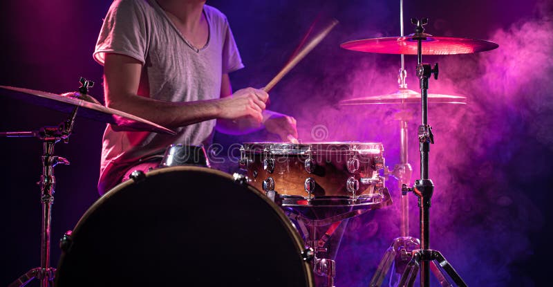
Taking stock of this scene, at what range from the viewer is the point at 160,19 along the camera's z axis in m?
2.33

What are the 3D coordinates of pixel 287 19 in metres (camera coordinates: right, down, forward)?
(0.07, -0.76, 3.06)

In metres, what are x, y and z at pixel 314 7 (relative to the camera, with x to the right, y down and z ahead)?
(0.24, -0.84, 3.07)

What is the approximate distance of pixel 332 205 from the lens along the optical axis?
2066mm

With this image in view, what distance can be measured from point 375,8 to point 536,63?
998 millimetres

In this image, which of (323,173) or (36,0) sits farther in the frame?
(36,0)

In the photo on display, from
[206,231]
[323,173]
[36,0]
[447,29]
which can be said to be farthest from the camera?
[447,29]

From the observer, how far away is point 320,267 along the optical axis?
2.18 metres

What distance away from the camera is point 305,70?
10.3 ft

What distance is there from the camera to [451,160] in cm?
312

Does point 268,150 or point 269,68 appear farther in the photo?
point 269,68

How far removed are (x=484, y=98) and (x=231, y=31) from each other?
1580 mm

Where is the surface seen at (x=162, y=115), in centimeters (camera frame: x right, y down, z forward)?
(-47, -12, 206)

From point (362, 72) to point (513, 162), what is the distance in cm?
106

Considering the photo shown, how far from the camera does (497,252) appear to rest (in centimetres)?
304

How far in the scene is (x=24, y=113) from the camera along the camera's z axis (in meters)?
2.53

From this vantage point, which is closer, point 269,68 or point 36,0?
point 36,0

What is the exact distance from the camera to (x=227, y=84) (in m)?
2.83

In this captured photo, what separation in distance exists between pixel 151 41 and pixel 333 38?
1.27 meters

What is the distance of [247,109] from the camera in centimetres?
210

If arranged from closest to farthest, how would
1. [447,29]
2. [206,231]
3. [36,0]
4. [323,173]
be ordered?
1. [206,231]
2. [323,173]
3. [36,0]
4. [447,29]

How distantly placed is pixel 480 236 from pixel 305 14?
174 cm

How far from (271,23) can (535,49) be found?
1572 mm
